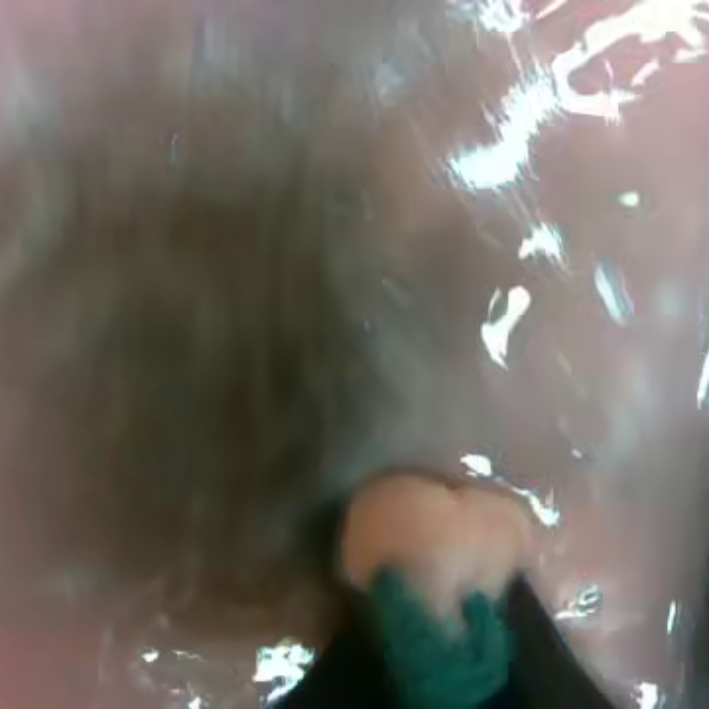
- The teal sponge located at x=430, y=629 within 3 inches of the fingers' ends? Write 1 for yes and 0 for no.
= 1
